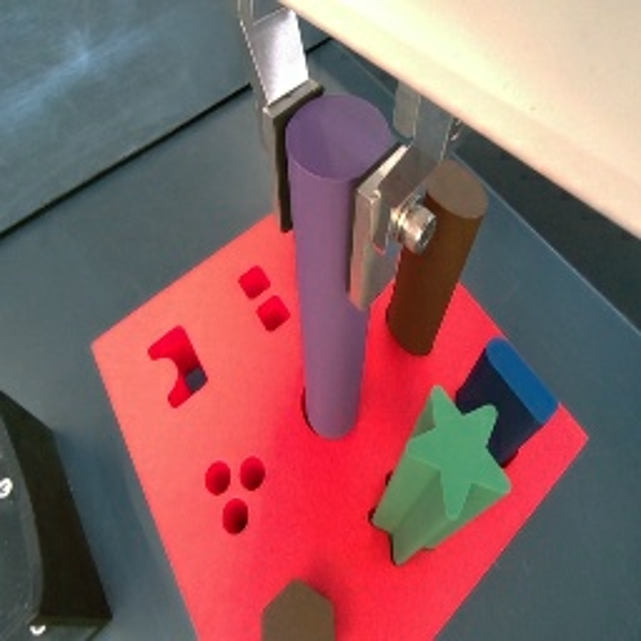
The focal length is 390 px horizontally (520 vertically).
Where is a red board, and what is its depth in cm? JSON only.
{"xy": [309, 519], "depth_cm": 21.9}
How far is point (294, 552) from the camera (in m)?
0.212
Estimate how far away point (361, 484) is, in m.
0.226
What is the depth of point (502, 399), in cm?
20.3
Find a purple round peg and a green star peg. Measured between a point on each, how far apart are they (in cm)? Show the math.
Purple round peg: pixel (331, 141), depth ≈ 11.8 cm
Green star peg: pixel (446, 474), depth ≈ 12.9 cm
Gap across the image ≈ 8.8 cm
Depth gap = 12.9 - 11.8 = 1.1 cm
Distance = √(gap across the image² + depth gap²) = √(8.8² + 1.1²) = 8.9 cm
